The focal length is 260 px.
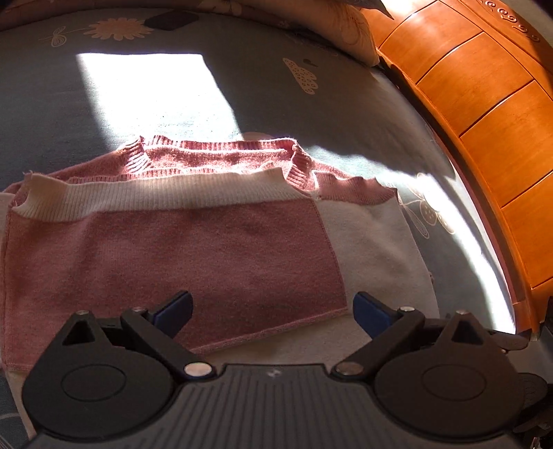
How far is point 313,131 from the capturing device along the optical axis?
1.215ft

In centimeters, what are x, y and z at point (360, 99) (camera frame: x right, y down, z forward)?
(20.5, -31.6, 52.8)

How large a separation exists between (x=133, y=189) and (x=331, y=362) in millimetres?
230

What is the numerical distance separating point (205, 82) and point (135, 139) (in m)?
0.165

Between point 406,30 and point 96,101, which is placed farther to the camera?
point 406,30

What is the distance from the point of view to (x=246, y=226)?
0.734ft

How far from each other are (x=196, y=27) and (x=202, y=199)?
1.570 ft

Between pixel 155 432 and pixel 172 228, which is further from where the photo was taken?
pixel 172 228

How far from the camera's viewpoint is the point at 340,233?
263 mm

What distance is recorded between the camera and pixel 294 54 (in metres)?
0.512

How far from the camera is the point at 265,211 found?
236 mm

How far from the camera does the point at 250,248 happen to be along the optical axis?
217 mm

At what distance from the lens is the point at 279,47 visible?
504mm

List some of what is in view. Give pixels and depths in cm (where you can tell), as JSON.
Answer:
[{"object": "orange wooden headboard", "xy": [484, 103]}, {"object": "grey-blue bedsheet", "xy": [311, 114], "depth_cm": 39.3}]

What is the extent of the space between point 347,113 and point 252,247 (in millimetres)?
381

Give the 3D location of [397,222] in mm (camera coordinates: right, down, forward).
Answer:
(165, -14, 315)

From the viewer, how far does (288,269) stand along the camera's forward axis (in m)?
0.220

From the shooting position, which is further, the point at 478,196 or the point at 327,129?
the point at 478,196
